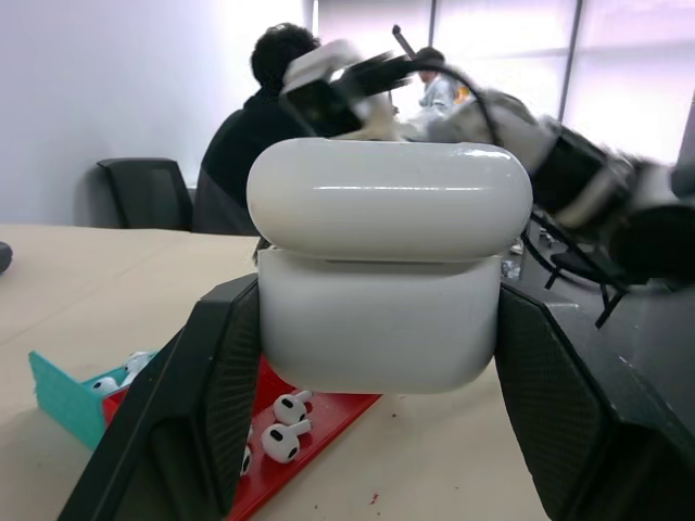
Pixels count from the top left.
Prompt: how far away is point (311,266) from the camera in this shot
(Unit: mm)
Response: 85 millimeters from the camera.

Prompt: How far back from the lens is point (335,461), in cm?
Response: Close to 21.3 centimeters.

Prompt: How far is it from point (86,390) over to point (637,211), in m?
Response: approx 0.352 meters

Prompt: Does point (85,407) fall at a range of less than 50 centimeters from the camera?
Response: yes

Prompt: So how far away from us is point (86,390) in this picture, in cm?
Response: I'd say 21.7 centimeters.

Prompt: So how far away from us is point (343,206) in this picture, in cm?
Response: Around 7.7 centimeters.

